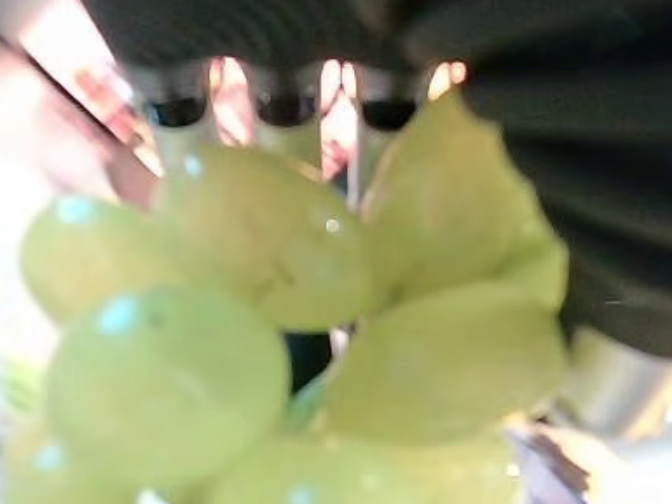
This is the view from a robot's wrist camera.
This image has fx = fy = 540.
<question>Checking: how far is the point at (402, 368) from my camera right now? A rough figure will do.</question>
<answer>83 mm</answer>
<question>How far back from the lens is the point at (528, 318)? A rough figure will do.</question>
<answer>80 mm</answer>
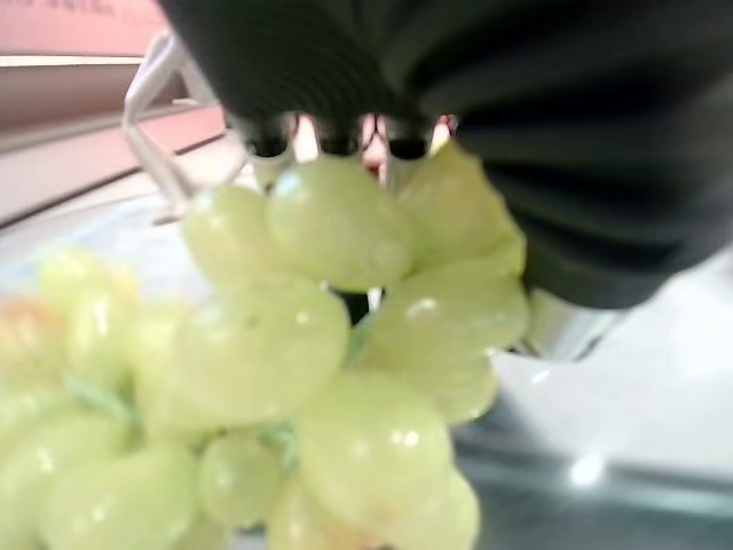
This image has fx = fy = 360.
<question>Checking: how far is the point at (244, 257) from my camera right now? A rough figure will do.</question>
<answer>87 mm</answer>
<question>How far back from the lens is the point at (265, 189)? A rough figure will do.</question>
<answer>115 mm</answer>
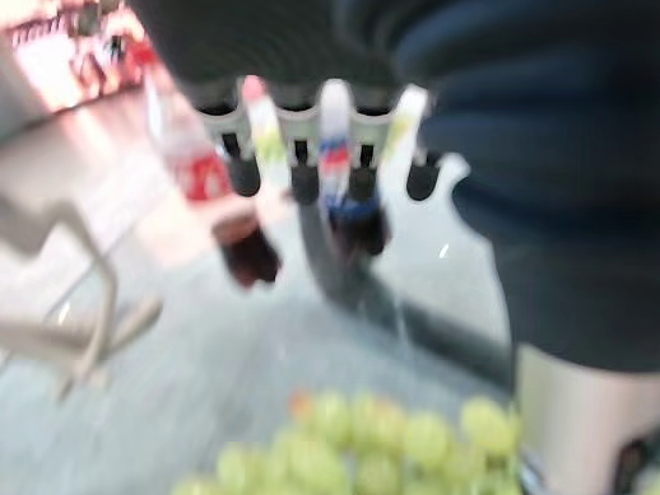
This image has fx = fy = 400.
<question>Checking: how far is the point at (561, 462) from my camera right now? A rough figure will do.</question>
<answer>69 mm</answer>
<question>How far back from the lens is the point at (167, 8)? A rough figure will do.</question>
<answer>71 mm</answer>
